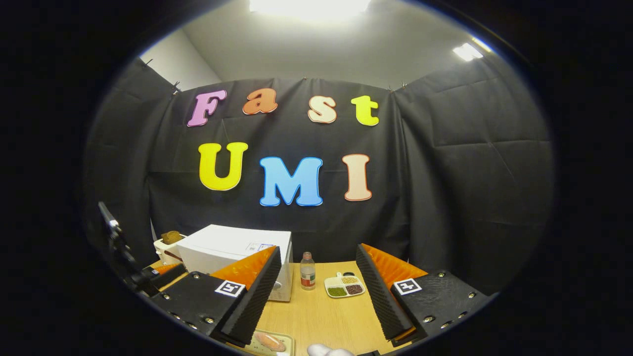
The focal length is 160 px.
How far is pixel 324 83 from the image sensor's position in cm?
96.9

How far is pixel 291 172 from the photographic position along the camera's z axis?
0.866 meters

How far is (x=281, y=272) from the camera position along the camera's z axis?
0.388m

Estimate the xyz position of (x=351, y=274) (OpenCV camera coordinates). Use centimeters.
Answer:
(15.8, 49.7, 62.3)

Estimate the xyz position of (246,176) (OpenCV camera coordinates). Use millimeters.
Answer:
(-407, -33, 835)

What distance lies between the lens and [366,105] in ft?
3.183

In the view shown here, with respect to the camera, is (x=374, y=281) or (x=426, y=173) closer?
(x=374, y=281)

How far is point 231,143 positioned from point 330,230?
82.1 cm

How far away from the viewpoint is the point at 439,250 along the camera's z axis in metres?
0.569

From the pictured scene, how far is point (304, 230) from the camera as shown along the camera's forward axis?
0.840 meters

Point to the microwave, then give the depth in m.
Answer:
(232, 247), 0.435 m

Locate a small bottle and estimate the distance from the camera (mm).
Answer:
(307, 271), 506 mm

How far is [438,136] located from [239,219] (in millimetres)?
1246

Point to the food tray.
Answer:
[269, 341]

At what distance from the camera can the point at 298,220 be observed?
2.770ft

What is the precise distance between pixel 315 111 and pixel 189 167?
3.009ft

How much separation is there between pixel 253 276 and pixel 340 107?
1094mm

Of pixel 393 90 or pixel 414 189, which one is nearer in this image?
pixel 414 189

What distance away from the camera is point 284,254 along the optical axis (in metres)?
0.441

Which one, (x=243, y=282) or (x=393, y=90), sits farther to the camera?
(x=393, y=90)
